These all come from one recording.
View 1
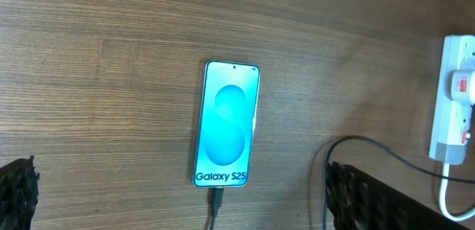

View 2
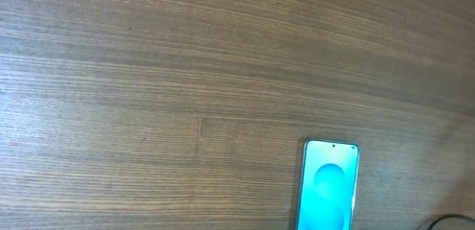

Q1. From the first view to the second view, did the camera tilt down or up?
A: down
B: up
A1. B

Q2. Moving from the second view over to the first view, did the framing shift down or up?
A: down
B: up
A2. A

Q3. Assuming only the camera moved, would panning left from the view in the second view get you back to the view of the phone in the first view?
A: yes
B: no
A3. B

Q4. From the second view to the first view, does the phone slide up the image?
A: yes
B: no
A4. A

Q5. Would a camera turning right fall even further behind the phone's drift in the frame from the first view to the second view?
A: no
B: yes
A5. A

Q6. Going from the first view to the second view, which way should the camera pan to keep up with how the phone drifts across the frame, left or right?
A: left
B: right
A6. B

